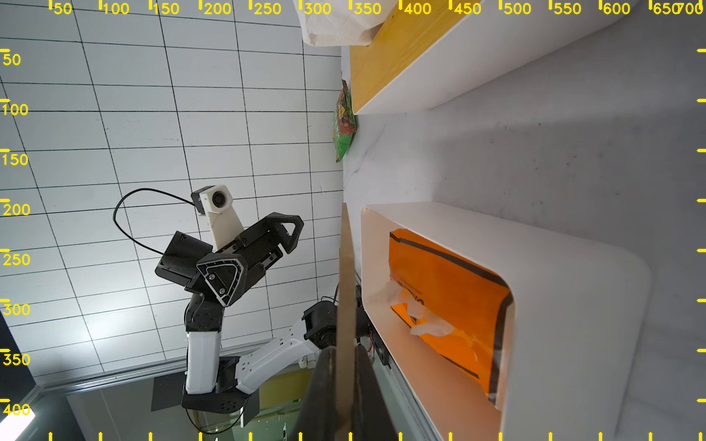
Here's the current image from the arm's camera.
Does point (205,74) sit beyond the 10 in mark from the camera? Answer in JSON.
{"answer": true}
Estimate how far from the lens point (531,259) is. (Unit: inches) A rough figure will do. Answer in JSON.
{"answer_in": 5}
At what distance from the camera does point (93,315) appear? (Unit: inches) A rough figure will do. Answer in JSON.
{"answer_in": 28}
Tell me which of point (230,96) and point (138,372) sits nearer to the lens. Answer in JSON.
{"answer": "point (230,96)"}
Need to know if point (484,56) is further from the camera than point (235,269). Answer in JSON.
{"answer": false}
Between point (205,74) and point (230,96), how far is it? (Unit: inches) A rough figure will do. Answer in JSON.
{"answer_in": 3}
